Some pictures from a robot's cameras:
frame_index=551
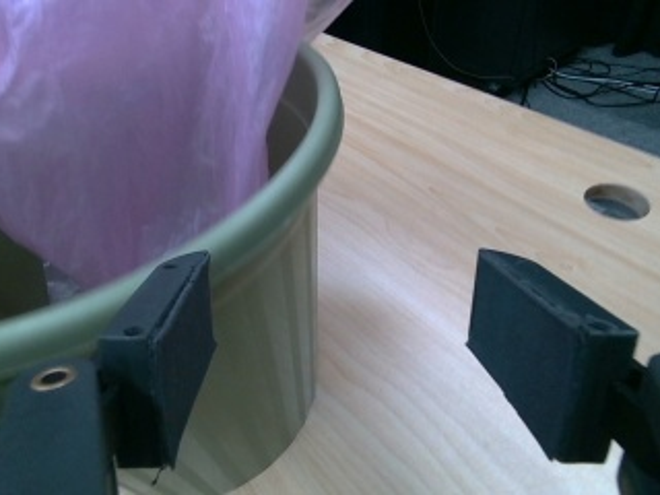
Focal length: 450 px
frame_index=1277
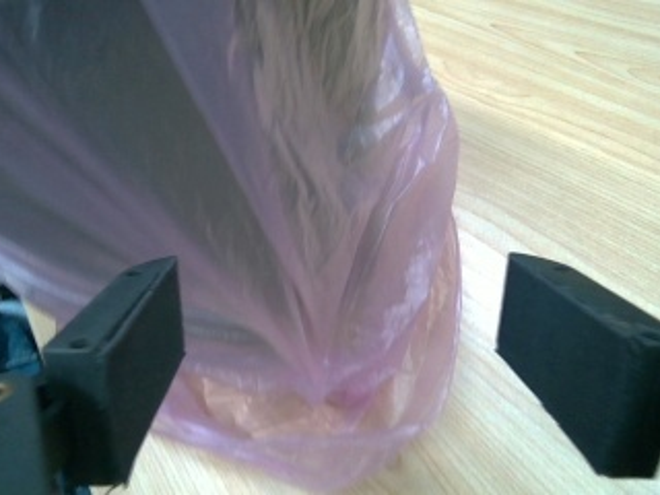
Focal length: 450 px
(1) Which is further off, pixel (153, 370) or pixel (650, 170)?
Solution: Pixel (650, 170), I'd say.
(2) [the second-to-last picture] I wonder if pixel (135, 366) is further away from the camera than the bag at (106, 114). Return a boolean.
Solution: false
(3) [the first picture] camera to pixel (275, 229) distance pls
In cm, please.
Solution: 13.3 cm, roughly.
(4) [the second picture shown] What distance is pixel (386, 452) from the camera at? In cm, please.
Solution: I'd estimate 19.4 cm.
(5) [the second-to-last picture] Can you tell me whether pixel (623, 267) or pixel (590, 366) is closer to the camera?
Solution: Looks like pixel (590, 366).
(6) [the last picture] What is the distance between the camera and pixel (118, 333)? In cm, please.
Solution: 6.9 cm from the camera.
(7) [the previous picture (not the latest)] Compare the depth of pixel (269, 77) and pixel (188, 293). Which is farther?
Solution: My answer is pixel (269, 77).
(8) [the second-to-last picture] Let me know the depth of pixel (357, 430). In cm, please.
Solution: That's 27.5 cm.
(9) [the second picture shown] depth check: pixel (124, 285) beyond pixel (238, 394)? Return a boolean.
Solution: false
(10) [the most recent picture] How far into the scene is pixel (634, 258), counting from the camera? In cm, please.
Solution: Somewhere near 23.1 cm.
